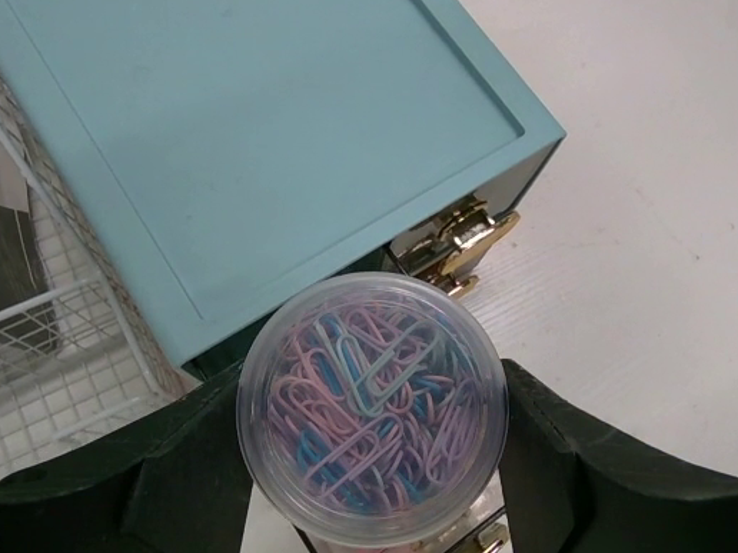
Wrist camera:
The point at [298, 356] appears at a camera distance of 12.2 centimetres.
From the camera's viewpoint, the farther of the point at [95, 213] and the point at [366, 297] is the point at [95, 213].
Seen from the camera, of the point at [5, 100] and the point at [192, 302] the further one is the point at [5, 100].
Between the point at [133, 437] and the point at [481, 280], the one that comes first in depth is the point at [133, 437].
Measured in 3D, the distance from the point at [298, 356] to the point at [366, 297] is 2.0 centimetres.
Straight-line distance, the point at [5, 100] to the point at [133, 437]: 34.2 centimetres.
